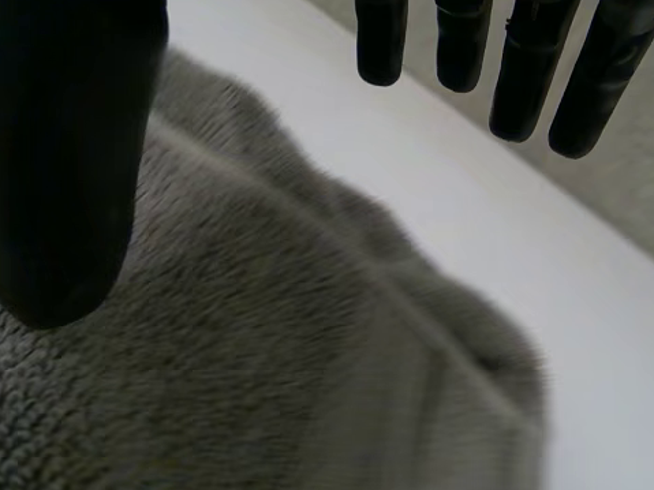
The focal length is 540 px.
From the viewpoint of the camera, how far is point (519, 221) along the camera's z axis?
0.49 m

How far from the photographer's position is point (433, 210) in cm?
45.8

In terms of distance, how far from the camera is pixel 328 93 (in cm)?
56.7

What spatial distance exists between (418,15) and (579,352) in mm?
484

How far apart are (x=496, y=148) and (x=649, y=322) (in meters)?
0.27

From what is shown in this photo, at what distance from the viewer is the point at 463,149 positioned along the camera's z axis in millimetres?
576

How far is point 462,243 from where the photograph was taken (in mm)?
427

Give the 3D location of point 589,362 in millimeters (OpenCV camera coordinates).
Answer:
(169, 76, 334)

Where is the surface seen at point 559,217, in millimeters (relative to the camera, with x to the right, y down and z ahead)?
(235, -28, 530)

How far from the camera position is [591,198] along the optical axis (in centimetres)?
57.0

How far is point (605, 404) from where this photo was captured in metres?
0.30

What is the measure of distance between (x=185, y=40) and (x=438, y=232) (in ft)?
1.07

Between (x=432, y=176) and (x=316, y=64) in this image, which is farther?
(x=316, y=64)

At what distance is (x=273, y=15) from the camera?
2.231 ft

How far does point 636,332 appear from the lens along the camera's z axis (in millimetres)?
392

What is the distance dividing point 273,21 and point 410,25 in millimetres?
170

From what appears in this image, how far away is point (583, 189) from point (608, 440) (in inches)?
14.48

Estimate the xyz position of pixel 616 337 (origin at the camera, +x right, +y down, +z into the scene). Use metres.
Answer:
(0.211, 0.068, 0.376)

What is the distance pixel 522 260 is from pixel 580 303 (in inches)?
2.26
